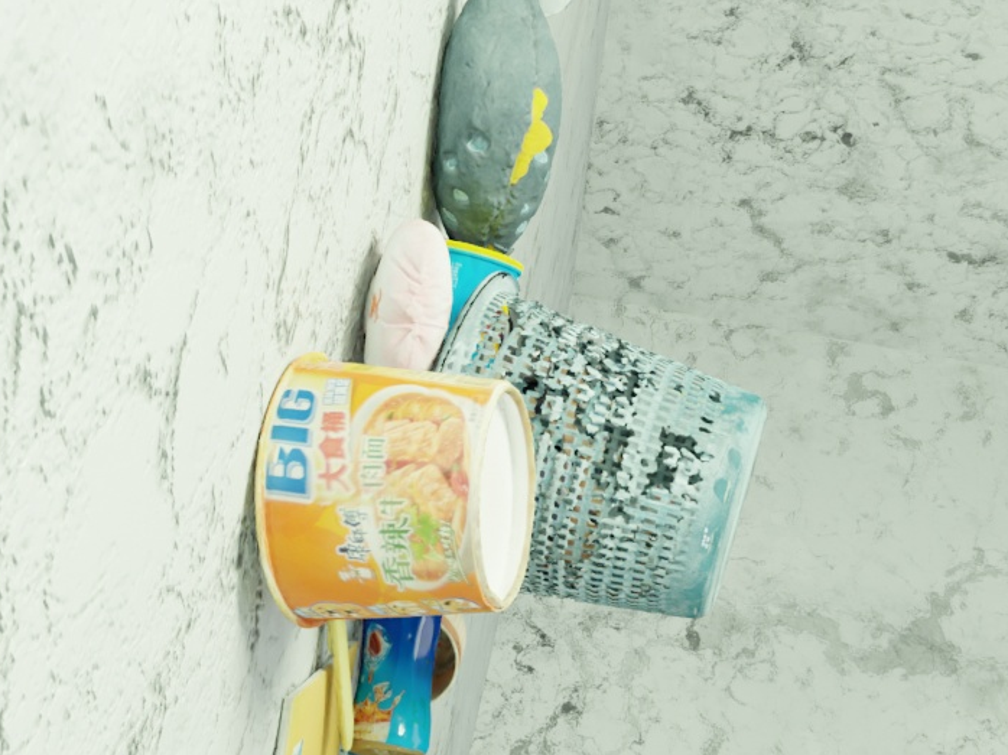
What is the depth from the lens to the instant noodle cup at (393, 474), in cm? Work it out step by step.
Edges: (253, 490), (535, 490)
True size across the line of sight ≈ 14.9 cm
Size in pixels = 535 − 253 = 282 px
Focal length ≈ 1330 px
Distance from the camera = focal length × true size / size in pixels = 1330 × 14.9 / 282 = 70.3 cm
